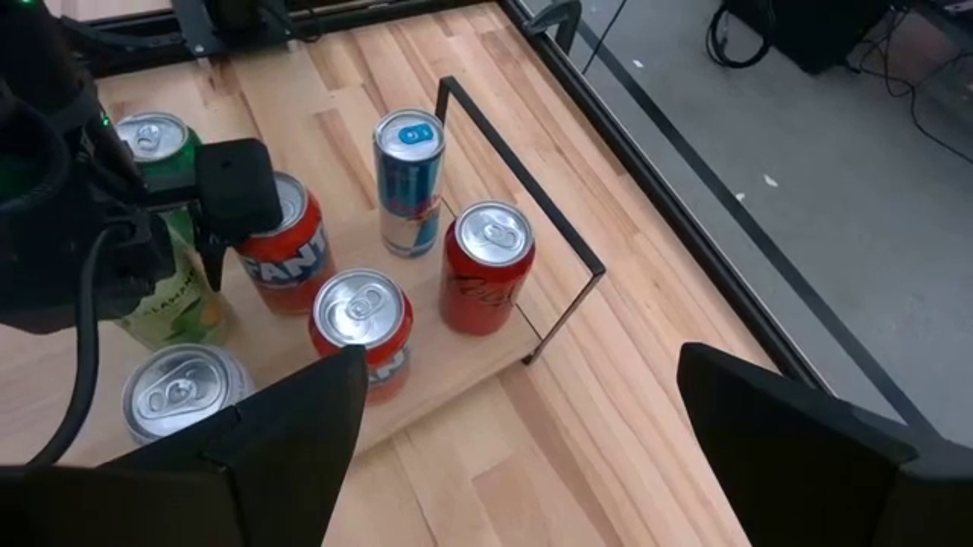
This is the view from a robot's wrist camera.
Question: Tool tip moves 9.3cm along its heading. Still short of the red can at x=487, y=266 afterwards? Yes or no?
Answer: Yes.

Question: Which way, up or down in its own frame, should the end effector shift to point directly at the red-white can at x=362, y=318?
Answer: down

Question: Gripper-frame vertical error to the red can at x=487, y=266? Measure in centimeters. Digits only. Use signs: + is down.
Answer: 5.5

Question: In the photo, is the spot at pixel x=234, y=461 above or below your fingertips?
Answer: Below.

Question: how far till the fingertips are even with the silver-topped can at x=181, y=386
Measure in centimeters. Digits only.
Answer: 13.4

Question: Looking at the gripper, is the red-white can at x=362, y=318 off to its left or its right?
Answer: left

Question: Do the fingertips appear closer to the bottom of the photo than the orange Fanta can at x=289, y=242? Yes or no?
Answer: Yes.

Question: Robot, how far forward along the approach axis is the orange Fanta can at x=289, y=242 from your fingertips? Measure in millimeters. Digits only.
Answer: 220

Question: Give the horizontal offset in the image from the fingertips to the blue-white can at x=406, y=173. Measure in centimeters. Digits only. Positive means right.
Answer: -6.8

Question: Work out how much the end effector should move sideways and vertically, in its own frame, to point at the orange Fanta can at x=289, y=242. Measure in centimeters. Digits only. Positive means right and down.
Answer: [-14.0, 3.9]

